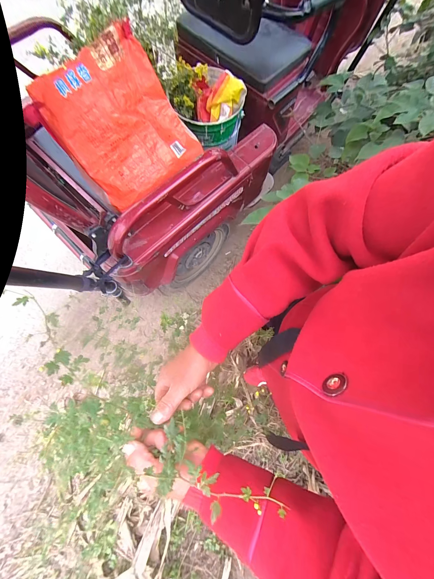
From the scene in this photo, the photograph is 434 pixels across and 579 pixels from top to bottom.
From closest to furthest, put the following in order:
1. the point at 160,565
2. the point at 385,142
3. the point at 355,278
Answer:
the point at 355,278, the point at 385,142, the point at 160,565

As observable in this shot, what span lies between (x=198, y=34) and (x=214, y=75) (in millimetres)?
130

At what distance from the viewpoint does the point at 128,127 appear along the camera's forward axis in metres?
0.659

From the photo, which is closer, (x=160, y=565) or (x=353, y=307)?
(x=353, y=307)

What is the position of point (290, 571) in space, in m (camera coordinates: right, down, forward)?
(0.072, 0.277, 0.240)

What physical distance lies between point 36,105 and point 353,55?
5.768ft

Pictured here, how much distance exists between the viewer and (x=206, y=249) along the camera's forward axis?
3.765 feet

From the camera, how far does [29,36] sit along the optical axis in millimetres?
742

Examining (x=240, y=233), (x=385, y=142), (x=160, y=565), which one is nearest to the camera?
(x=385, y=142)

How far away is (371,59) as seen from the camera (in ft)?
5.826

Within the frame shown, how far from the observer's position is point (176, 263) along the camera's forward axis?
0.954 meters

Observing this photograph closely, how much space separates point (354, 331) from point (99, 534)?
1.338 m

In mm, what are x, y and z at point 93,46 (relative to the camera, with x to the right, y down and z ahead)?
(-281, -553, 558)

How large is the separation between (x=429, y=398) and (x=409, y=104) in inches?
25.05

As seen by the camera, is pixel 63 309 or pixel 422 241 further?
pixel 63 309

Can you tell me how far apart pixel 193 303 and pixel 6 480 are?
44.55 inches

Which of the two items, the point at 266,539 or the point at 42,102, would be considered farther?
the point at 42,102

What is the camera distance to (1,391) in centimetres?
116.6

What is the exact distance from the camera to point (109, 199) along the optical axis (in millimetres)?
712

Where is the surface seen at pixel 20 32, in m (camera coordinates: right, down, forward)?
(-0.603, -0.790, 0.751)

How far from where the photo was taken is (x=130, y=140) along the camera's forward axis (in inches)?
26.64

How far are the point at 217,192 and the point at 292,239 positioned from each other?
24.49 inches

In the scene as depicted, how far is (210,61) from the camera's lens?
3.282 feet
